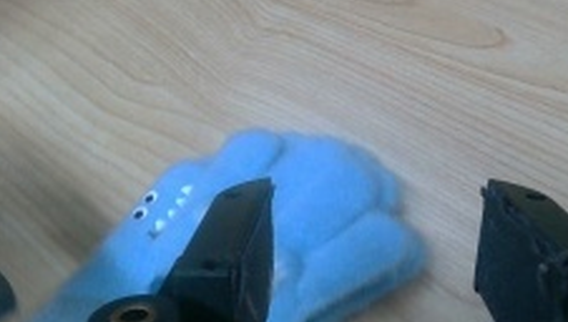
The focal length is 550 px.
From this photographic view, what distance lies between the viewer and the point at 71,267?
19.7cm

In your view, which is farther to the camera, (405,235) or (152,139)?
(152,139)

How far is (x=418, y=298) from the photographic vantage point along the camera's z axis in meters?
0.16

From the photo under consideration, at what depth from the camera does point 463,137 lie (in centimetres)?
18.9

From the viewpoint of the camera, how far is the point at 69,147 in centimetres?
22.9

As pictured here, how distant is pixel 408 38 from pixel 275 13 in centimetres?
6.0

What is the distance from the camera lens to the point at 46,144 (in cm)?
23.2

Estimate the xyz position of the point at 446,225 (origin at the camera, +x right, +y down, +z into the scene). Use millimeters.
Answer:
(53, 21, 173)

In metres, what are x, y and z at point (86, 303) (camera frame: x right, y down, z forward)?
(-0.059, 0.043, 0.165)

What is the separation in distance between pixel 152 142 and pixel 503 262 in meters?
0.16

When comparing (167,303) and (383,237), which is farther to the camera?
(383,237)

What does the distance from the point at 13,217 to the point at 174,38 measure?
99 mm

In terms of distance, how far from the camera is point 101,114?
23.5 cm

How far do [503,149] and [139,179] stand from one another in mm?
133

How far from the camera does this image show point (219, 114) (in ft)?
0.72

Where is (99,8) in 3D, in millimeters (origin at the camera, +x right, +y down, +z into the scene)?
(-87, -72, 272)

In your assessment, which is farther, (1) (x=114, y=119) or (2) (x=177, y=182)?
(1) (x=114, y=119)

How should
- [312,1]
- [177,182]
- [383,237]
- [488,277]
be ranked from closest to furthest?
[488,277]
[383,237]
[177,182]
[312,1]

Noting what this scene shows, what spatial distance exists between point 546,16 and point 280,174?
12.3cm

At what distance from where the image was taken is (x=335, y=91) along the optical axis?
213mm

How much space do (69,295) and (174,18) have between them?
0.451 ft

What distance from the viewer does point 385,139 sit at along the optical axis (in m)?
0.20

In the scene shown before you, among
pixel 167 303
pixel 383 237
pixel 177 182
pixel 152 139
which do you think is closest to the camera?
pixel 167 303
